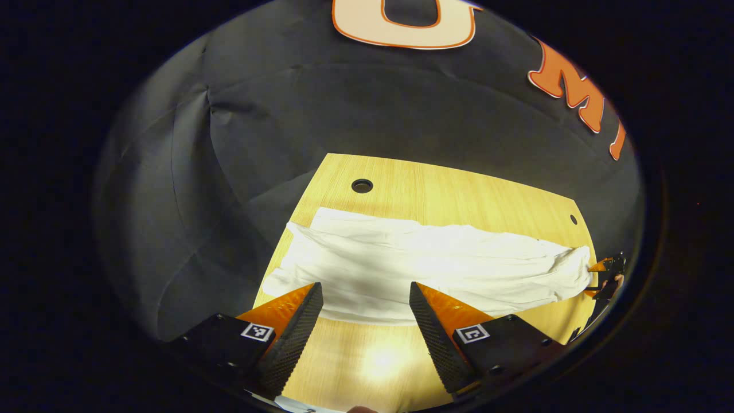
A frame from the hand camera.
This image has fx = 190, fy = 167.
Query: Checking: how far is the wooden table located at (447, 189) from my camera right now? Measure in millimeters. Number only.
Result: 469
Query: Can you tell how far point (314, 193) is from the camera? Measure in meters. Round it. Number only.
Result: 0.46
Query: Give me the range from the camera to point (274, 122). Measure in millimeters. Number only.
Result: 402
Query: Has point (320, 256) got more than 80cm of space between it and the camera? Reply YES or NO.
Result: NO
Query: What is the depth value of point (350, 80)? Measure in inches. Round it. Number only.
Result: 13
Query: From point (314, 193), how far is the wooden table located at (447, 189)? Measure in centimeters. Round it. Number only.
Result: 36
